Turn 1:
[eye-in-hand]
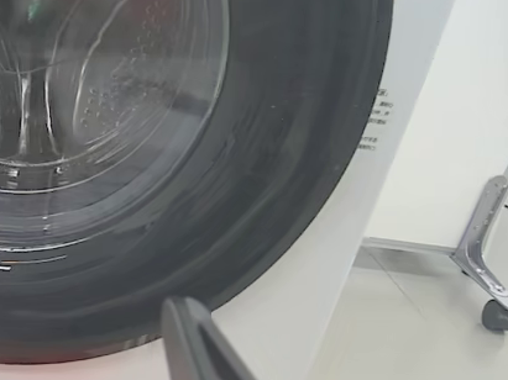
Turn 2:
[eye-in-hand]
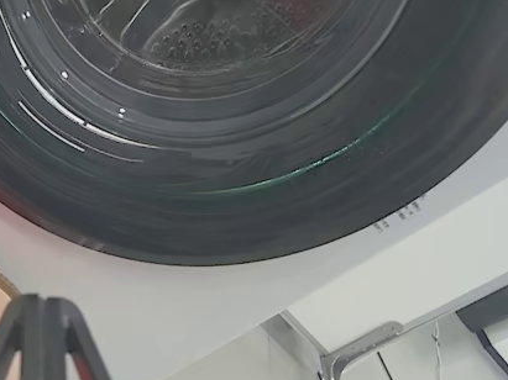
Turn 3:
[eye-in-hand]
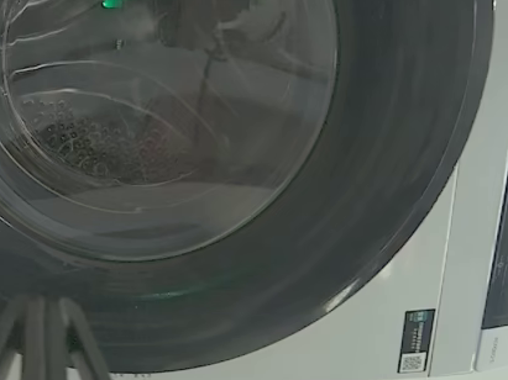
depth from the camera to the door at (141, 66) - 49.9 cm.
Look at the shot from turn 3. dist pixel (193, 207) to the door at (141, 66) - 12.3 cm.
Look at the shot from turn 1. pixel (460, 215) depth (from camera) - 134.8 cm.
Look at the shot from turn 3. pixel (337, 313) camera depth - 55.5 cm.
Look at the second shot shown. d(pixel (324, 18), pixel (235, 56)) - 6.9 cm.
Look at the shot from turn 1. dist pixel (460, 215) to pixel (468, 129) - 18.2 cm.
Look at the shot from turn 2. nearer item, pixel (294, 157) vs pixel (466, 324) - Pixel (294, 157).
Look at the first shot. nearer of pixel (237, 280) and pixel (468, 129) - Pixel (237, 280).
